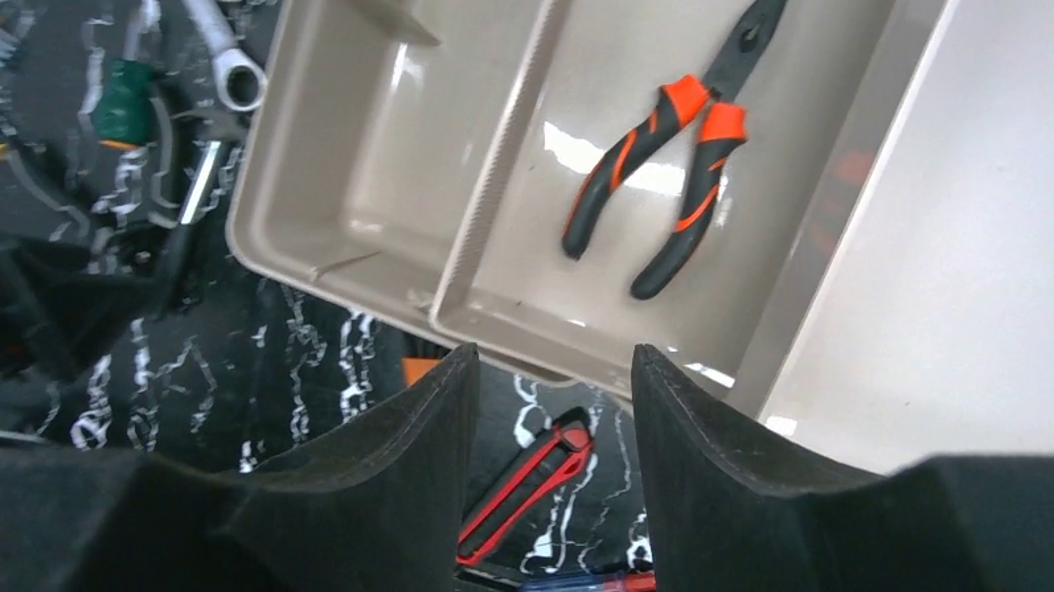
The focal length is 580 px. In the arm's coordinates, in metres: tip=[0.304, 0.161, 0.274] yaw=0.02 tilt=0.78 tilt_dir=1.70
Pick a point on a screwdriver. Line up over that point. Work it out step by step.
Screwdriver: pixel (122, 112)
Going straight down, the gripper lands at: (571, 289)
Offset right in the picture ≈ -0.318 m
Offset up in the picture ≈ 0.109 m
Picture right, in the arm's axes = (cos(yaw), sin(yaw)) = (cos(0.02), sin(0.02)) = (1.000, 0.020)
Picture up, in the arm's axes = (-sin(yaw), cos(yaw)) = (-0.020, 1.000)
Move = offset right · picture right + offset up · picture up = -0.318 · (1.000, 0.020) + 0.109 · (-0.020, 1.000) = (-0.320, 0.103) m
Goal = tip + move = (0.304, 0.161) + (-0.320, 0.103) = (-0.016, 0.264) m
Distance to move = √((-0.320)² + 0.103²) = 0.336 m
Lined up before the move (within 0.02 m)? 0.336 ≥ 0.02, so no
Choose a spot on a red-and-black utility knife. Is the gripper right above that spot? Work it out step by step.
Red-and-black utility knife: pixel (550, 460)
Going straight down, the gripper lands at: (571, 289)
Offset right in the picture ≈ -0.024 m
Offset up in the picture ≈ -0.137 m
Picture right, in the arm's axes = (cos(yaw), sin(yaw)) = (cos(0.02), sin(0.02)) = (1.000, 0.020)
Picture up, in the arm's axes = (-sin(yaw), cos(yaw)) = (-0.020, 1.000)
Move = offset right · picture right + offset up · picture up = -0.024 · (1.000, 0.020) + (-0.137) · (-0.020, 1.000) = (-0.021, -0.137) m
Goal = tip + move = (0.304, 0.161) + (-0.021, -0.137) = (0.283, 0.024) m
Distance to move = √((-0.021)² + (-0.137)²) = 0.139 m
Lined up (within 0.02 m)? 0.139 ≥ 0.02, so no
